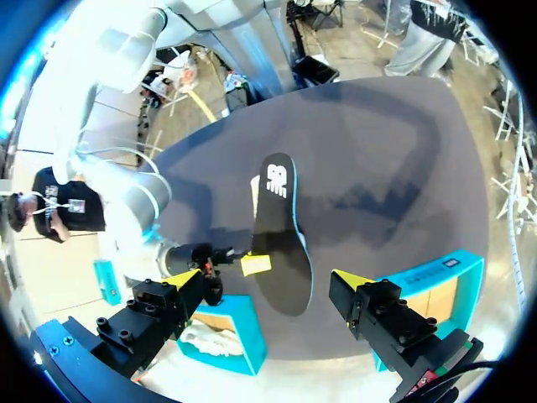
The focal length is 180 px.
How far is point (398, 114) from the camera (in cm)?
39.8
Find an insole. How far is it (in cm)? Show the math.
Position in the image: (286, 285)
Edges: (252, 240), (298, 232)
Apparent size = √((298 - 252)² + (240 - 232)²) = 47 px
Real size ≈ 6.9 cm
Depth = focal length · real size / apparent size = 180 · 6.9 / 47 = 26.4 cm
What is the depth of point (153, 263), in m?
0.279
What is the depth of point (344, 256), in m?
0.461
